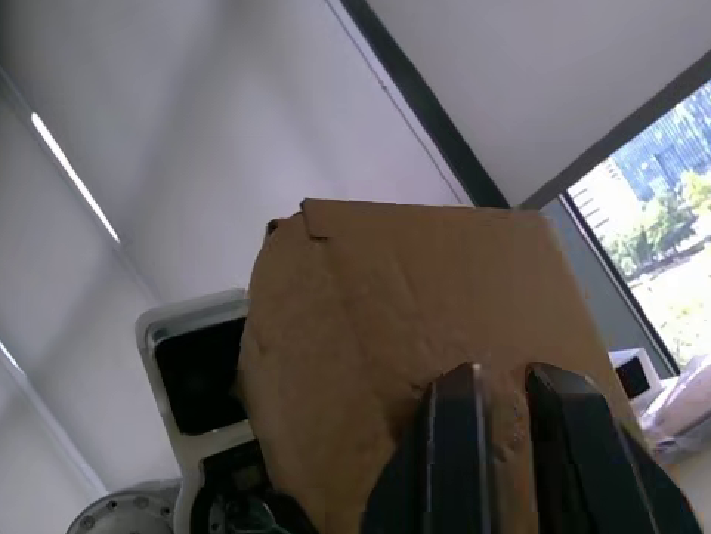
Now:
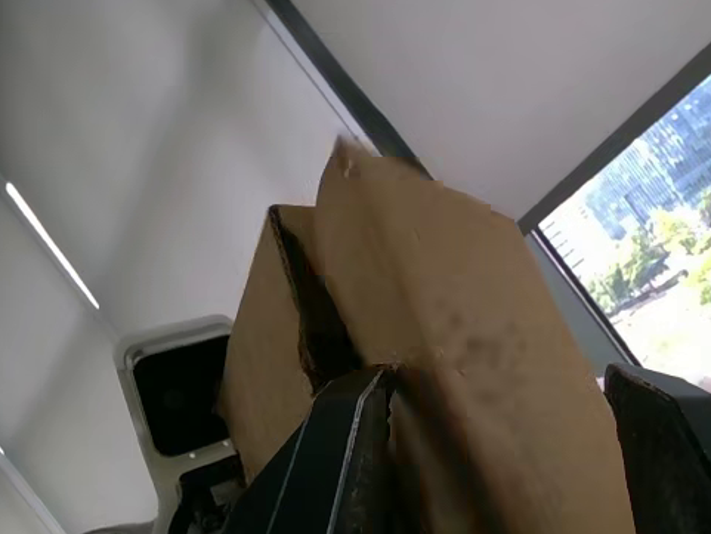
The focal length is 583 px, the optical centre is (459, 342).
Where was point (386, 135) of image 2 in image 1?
[415, 86]
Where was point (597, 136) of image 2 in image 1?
[634, 100]
